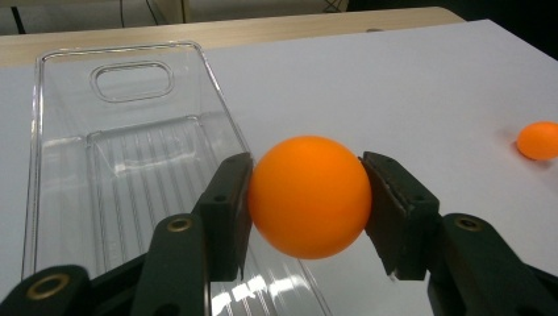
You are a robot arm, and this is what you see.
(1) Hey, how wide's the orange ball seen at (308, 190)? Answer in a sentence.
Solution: I'd estimate 3.3 cm.
